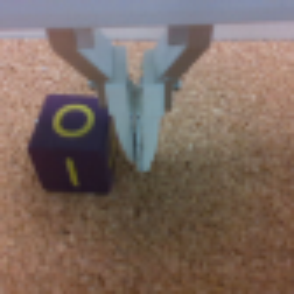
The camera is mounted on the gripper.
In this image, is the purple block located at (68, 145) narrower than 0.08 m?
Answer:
yes
